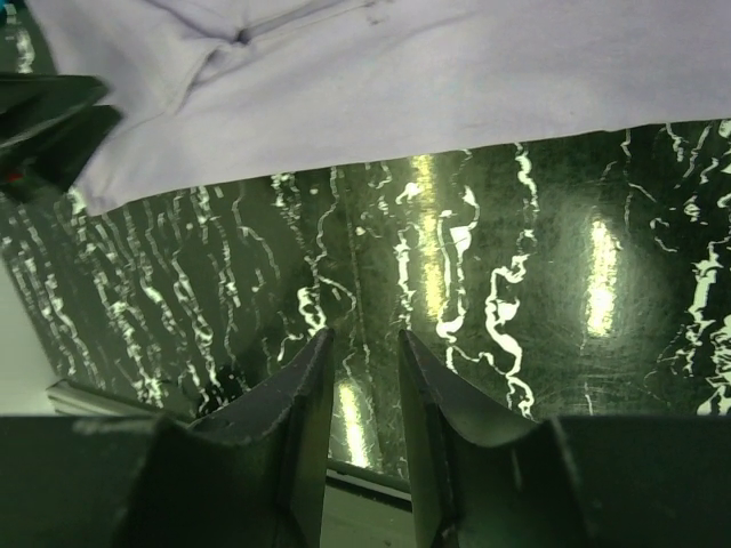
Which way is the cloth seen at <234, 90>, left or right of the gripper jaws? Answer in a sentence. In this image, the cloth seen at <234, 90> sits on the gripper's left.
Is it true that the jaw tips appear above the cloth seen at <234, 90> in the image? No.
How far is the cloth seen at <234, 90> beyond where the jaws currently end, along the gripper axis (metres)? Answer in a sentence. Along the tool axis, the cloth seen at <234, 90> sits beyond the tool tip by 0.247 m.
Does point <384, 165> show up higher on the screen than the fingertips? Yes.
